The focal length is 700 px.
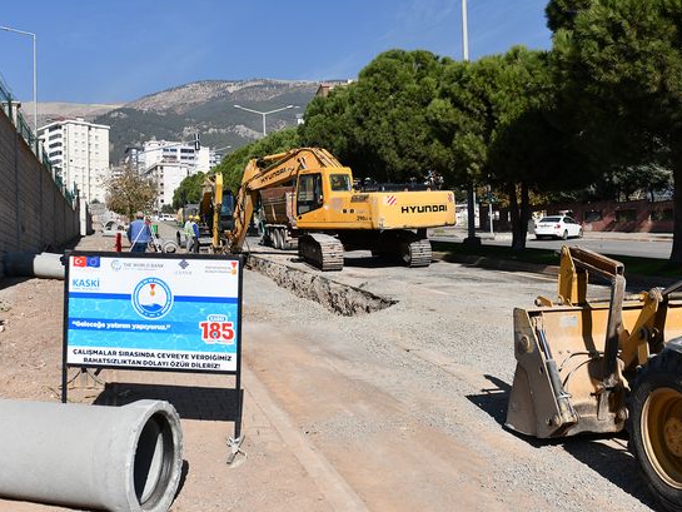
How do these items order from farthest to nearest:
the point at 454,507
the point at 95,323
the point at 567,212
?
the point at 567,212 > the point at 95,323 > the point at 454,507

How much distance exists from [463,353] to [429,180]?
993 inches

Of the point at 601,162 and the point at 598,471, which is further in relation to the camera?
the point at 601,162

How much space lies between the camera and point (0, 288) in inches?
556

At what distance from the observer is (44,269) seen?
1639cm

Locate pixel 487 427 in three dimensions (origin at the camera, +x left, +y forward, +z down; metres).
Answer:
(-1.21, 5.92, 1.42)

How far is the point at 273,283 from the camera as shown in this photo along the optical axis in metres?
19.0

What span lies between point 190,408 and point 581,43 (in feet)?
45.3

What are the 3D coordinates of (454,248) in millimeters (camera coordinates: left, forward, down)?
(-4394, 27562, -299)

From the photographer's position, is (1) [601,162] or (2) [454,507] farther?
(1) [601,162]

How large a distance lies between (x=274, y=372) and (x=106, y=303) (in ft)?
9.26

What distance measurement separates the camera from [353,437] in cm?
561

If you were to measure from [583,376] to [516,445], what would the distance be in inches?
28.9

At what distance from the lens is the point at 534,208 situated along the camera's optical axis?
56268 mm

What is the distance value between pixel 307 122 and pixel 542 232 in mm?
15475

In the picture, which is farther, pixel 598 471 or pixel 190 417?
pixel 190 417

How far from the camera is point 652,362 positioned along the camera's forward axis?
4401 mm

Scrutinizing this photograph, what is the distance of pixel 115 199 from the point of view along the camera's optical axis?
63.5 metres

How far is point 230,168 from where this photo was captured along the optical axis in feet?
257

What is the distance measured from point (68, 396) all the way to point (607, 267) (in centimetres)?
463

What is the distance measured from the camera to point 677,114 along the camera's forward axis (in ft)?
51.3

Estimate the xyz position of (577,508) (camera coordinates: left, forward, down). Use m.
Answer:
(-1.43, 4.39, 1.54)

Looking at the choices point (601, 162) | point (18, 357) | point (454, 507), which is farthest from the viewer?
point (601, 162)
